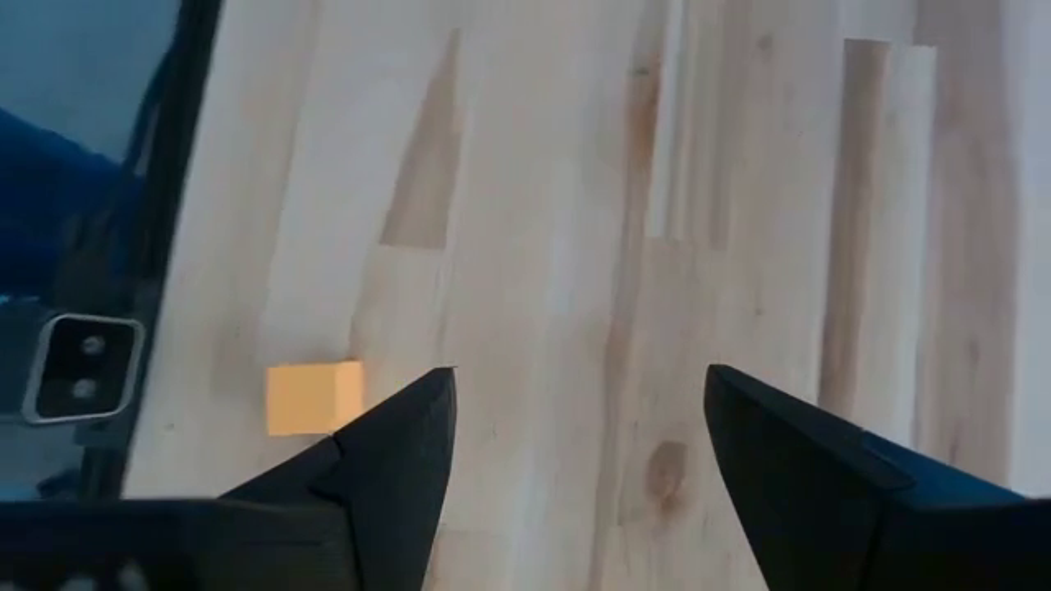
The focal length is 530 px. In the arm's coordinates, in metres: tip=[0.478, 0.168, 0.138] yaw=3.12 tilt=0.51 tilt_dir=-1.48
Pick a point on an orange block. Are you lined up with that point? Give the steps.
Orange block: pixel (316, 396)
Spot straight below the gripper: (578, 382)
Error right in the picture ≈ -0.109 m
Error up in the picture ≈ -0.006 m
Picture right, in the arm's axes = (cos(yaw), sin(yaw)) = (cos(3.12), sin(3.12)) = (-1.000, 0.022)
Picture up, in the arm's axes = (-sin(yaw), cos(yaw)) = (-0.022, -1.000)
Move = error right · picture right + error up · picture up = -0.109 · (-1.000, 0.022) + (-0.006) · (-0.022, -1.000) = (0.109, 0.004) m
Goal = tip + move = (0.478, 0.168) + (0.109, 0.004) = (0.587, 0.172) m
Distance to move = √(0.109² + 0.004²) = 0.109 m
Lined up (within 0.02 m)? 0.109 ≥ 0.02, so no
